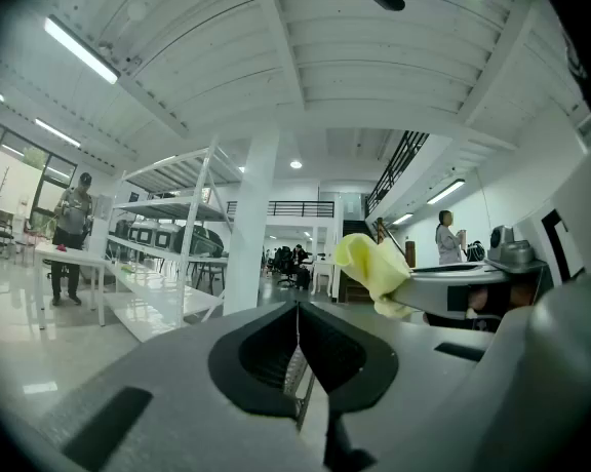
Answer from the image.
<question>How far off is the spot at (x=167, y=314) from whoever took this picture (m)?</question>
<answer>Approximately 0.850 metres.</answer>
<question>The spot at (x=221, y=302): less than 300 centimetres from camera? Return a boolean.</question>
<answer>True</answer>
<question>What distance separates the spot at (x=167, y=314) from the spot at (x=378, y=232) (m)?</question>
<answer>Approximately 5.284 metres.</answer>
